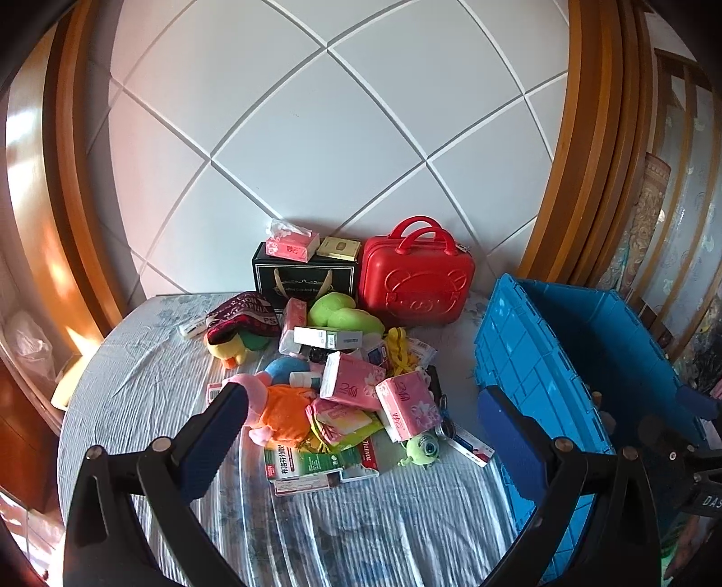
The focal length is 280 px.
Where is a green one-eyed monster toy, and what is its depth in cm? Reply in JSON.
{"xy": [422, 449], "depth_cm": 46.2}
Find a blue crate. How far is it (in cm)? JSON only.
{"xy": [533, 361], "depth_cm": 36.8}
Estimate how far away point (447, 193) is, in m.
0.769
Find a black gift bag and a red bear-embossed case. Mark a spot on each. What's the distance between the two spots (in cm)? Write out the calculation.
Black gift bag: at (303, 276), depth ≈ 71.2 cm
Red bear-embossed case: at (418, 280), depth ≈ 68.2 cm
Difference across the image ≈ 29.4 cm
Depth difference = 71.2 − 68.2 = 3.0 cm
Total distance = √(difference across the image² + depth difference²) = √(29.4² + 3.0²) = 29.6 cm
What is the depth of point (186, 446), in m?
0.069
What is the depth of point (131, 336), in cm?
64.1
